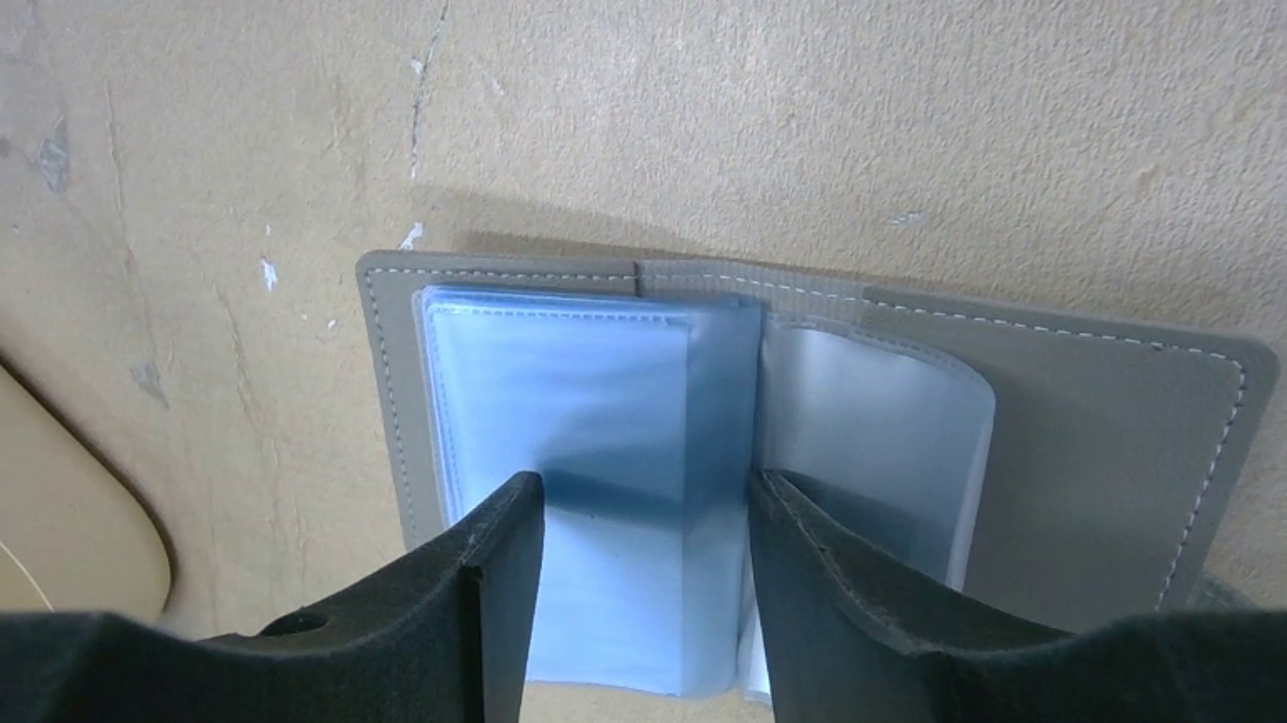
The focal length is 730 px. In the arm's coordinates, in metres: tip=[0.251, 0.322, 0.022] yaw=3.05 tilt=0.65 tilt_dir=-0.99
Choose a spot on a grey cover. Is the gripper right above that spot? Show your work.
Grey cover: at (1132, 398)
Going straight down, the gripper lands at: (645, 485)
Offset right in the image: about 0.082 m
Offset up in the image: about 0.030 m
Image right, in the arm's axes = (cos(yaw), sin(yaw)) = (cos(3.05), sin(3.05)) = (-0.996, 0.091)
Image up, in the arm's axes = (-sin(yaw), cos(yaw)) = (-0.091, -0.996)
Move = offset right * image right + offset up * image up = 0.082 * (-0.996, 0.091) + 0.030 * (-0.091, -0.996) = (-0.084, -0.022) m
New position = tip + move = (0.251, 0.322) + (-0.084, -0.022) = (0.167, 0.300) m
Distance to move = sqrt((-0.084)^2 + (-0.022)^2) = 0.087 m
Lined up (within 0.02 m)? 0.087 >= 0.02, so no
